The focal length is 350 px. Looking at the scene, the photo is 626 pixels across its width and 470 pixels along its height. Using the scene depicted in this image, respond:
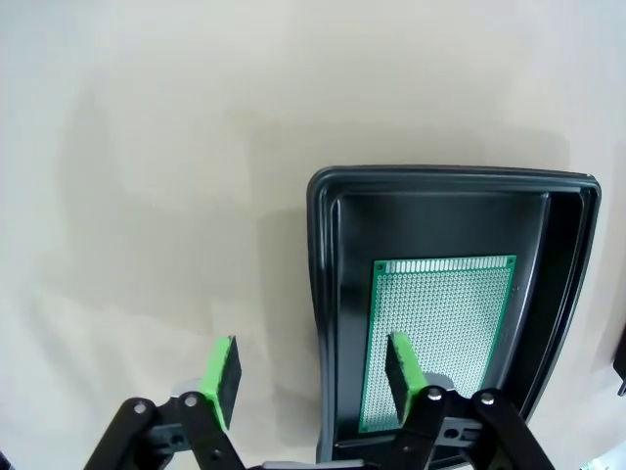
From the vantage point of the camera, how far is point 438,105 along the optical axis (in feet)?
0.454

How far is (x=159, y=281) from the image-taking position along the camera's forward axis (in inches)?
5.74

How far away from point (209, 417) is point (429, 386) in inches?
2.77

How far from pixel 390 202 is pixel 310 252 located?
1.77 inches

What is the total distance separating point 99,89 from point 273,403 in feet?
0.565

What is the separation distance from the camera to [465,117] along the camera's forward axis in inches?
5.57

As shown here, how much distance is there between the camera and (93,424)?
0.167 m

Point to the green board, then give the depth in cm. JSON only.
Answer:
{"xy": [439, 333], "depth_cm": 17.5}

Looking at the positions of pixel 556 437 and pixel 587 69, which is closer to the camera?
pixel 587 69

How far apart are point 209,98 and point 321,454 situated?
0.193 m

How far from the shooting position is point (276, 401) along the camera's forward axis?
174 millimetres

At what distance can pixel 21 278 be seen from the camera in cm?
13.5

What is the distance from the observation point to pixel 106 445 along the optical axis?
73 millimetres

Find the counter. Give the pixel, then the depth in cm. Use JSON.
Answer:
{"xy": [196, 148], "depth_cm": 13.1}

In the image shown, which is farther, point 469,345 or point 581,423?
point 581,423

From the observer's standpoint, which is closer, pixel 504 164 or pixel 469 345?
pixel 504 164

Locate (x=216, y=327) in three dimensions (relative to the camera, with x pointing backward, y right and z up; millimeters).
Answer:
(-156, -42, -39)

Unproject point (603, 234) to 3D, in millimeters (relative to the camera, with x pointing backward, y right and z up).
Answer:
(-176, 196, 5)

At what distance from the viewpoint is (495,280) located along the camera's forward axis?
17.0 centimetres
